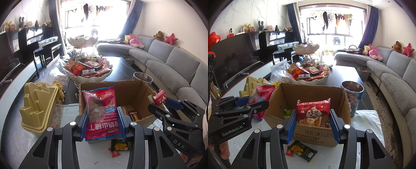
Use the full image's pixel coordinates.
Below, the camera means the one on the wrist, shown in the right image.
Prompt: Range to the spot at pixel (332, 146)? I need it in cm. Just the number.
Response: 21.5

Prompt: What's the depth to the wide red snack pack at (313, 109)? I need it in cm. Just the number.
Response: 10.7

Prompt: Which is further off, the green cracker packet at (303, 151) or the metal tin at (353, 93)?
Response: metal tin

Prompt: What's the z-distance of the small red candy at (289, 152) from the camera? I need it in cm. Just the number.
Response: 19.3

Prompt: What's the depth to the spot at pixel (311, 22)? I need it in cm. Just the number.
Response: 291.5

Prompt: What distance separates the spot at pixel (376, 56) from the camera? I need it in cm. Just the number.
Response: 139.6

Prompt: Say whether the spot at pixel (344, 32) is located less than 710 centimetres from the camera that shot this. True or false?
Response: true

